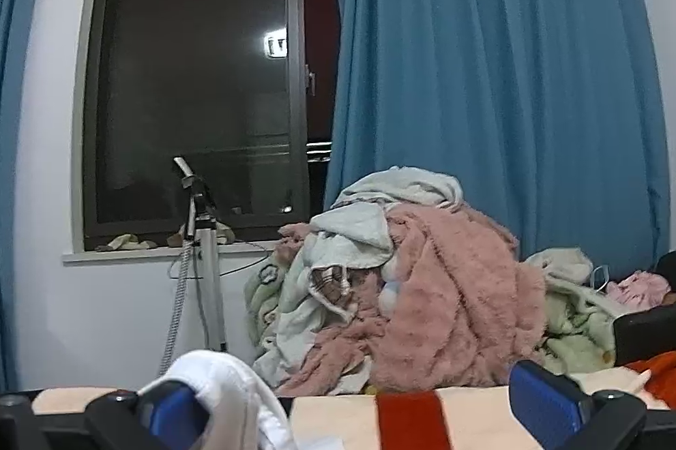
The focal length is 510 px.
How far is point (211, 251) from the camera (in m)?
1.484
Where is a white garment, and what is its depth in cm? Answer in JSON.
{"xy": [415, 185], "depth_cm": 147.4}
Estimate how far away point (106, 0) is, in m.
1.805
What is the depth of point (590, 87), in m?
1.851
